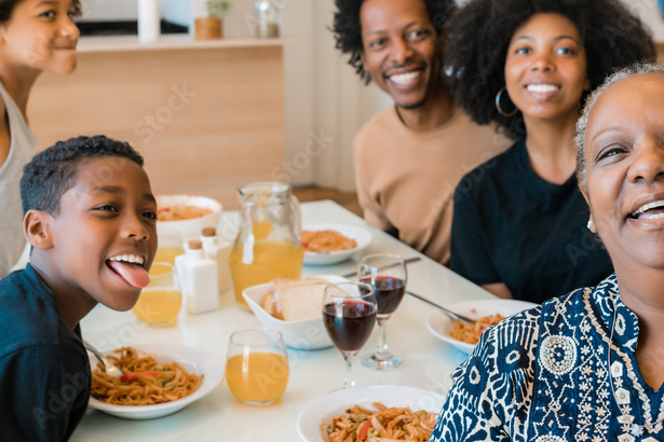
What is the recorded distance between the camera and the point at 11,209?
1.90 meters

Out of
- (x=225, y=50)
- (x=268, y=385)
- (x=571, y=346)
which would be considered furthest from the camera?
(x=225, y=50)

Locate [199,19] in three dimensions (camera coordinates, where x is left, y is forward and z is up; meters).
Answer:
(0.70, 4.60, 1.07)

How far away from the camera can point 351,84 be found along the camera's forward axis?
574 cm

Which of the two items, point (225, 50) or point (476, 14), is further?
point (225, 50)

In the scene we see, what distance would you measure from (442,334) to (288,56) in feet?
14.3

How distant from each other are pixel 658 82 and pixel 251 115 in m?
3.89

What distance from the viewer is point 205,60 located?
4.67 meters

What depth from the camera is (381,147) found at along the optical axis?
263cm

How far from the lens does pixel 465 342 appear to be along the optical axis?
155 cm

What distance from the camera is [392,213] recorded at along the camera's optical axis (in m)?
2.61

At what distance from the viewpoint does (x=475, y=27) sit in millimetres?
2379

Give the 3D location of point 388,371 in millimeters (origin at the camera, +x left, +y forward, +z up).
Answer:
(-99, 1524, -263)

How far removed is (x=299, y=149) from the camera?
5872 millimetres

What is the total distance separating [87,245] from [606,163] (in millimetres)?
763

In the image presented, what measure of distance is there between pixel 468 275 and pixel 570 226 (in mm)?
280

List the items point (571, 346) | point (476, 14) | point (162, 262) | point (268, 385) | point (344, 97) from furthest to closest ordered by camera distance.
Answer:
point (344, 97) → point (476, 14) → point (162, 262) → point (268, 385) → point (571, 346)

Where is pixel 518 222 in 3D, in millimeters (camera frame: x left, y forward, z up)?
(-445, 2051, -4)

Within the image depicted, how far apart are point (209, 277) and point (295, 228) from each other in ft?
0.67

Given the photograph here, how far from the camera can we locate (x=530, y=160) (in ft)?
6.90

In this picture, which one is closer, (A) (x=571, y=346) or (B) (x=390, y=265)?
(A) (x=571, y=346)

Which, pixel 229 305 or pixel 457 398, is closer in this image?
pixel 457 398

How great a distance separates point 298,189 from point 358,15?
121 inches
